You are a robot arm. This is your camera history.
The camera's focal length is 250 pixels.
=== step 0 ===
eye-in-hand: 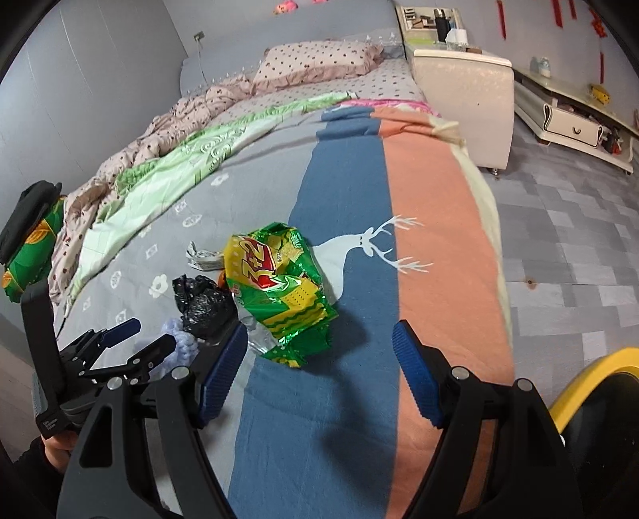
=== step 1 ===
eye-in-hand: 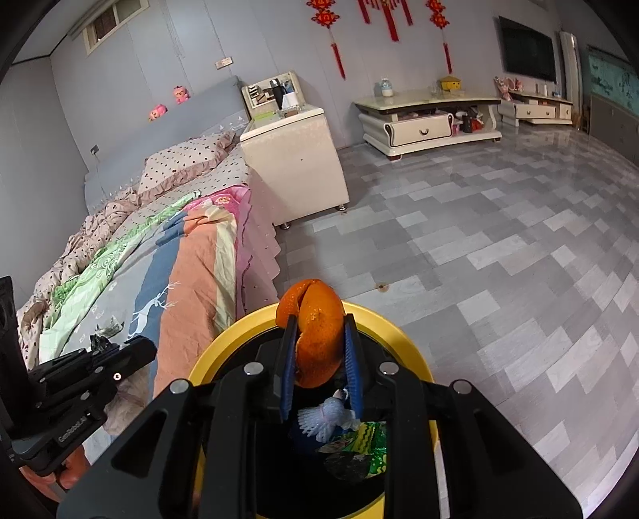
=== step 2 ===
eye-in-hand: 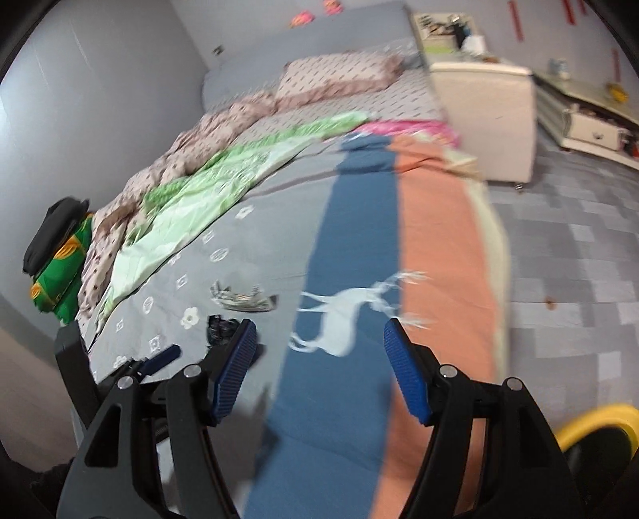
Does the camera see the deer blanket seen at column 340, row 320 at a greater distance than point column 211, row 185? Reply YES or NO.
NO.
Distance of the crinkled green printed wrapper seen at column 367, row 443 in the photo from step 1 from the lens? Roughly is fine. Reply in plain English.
Depth: 0.22 meters.
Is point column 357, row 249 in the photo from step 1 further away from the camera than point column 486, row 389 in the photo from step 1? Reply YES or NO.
YES.
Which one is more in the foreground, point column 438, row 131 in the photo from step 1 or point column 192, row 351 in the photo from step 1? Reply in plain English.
Point column 192, row 351 in the photo from step 1 is closest.
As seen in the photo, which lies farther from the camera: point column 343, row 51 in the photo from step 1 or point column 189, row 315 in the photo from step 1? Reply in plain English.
That would be point column 343, row 51 in the photo from step 1.
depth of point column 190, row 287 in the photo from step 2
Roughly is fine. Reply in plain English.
Looks like 0.45 meters.
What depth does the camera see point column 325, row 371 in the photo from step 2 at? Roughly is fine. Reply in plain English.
It's 0.24 meters away.
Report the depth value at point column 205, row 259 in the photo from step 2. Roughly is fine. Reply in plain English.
0.49 meters or so.
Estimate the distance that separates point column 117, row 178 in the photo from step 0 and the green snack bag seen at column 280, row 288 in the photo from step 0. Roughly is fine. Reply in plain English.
Close to 1.18 meters.
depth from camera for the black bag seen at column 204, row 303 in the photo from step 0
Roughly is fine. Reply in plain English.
0.23 meters, roughly.
